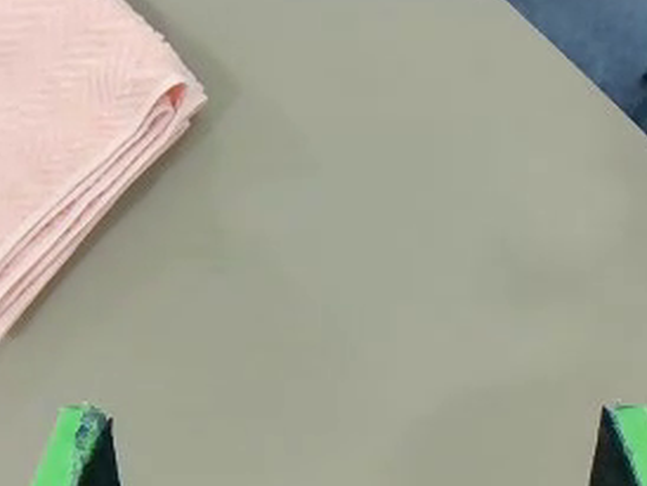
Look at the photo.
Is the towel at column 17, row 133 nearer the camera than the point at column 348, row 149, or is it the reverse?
The towel at column 17, row 133
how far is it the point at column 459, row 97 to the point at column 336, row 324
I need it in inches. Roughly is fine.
8 in
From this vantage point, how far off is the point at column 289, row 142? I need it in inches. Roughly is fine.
26 in
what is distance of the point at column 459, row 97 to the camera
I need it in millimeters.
682 mm
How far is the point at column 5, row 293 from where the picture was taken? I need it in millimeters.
568 mm
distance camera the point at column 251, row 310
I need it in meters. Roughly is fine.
0.64 m
